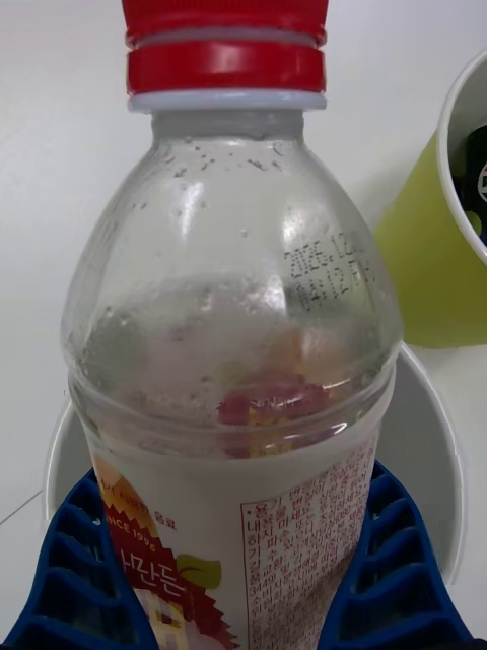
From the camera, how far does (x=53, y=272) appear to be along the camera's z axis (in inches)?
17.59

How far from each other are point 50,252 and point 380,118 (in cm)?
42.7

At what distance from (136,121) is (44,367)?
0.312m

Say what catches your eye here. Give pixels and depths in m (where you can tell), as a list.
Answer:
- clear plastic bottle [228, 335]
- green bin [427, 275]: 0.305 m
- gray bin [431, 457]: 0.216 m
- dark Pepsi can [477, 188]

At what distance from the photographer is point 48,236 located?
454mm

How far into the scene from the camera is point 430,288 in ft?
1.027

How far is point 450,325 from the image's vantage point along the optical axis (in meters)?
0.339

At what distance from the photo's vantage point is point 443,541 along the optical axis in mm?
197

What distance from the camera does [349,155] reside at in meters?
0.476

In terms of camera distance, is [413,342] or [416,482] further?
[413,342]

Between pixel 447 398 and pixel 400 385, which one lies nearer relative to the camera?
pixel 400 385

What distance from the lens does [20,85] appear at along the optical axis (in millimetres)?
492

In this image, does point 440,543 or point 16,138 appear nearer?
point 440,543

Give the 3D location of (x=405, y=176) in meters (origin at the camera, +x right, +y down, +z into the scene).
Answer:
(0.195, -0.180, 0.472)

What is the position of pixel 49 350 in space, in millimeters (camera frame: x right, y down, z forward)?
(-209, 26, 430)

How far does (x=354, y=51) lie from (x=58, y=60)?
0.377 metres

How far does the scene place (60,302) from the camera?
0.441 m

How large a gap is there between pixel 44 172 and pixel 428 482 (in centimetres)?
50.0
